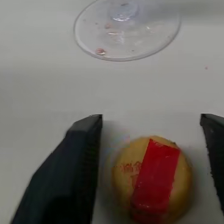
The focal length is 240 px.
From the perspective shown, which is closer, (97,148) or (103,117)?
(97,148)

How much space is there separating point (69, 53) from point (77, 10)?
43mm

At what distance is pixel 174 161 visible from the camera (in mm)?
83

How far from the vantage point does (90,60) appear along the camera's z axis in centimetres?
14.8

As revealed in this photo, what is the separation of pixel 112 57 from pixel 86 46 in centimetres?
2.1

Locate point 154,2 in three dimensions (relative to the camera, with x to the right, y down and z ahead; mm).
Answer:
(30, -77, 164)

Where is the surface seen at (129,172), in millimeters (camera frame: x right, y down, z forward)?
(6, 21, 85)

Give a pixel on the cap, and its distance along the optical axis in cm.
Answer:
(152, 179), 8.1 cm

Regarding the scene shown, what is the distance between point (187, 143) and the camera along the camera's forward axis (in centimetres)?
10.0

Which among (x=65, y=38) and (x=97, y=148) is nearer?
(x=97, y=148)

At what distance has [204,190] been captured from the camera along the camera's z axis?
0.293ft

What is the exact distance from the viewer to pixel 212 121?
0.084 metres

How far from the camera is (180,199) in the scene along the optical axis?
78 mm

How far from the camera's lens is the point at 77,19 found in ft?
0.554

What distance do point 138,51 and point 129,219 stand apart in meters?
0.095

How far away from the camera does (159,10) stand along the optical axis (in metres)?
0.160

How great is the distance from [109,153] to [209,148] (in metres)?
0.041

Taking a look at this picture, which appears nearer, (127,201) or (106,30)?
(127,201)
